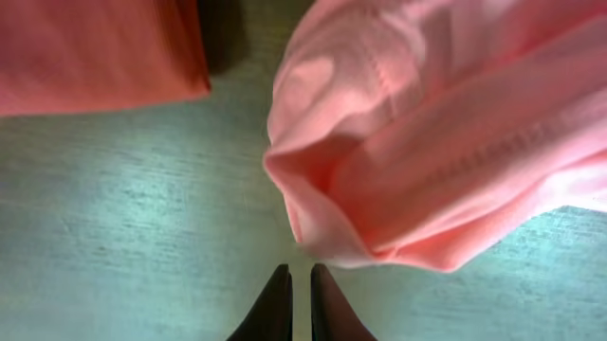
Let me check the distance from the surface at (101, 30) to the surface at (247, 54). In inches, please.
1.7 in

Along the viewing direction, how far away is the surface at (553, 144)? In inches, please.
3.6 in

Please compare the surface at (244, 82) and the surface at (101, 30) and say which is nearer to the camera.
the surface at (101, 30)

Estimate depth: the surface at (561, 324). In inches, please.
5.9 in

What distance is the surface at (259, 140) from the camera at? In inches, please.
4.9 in

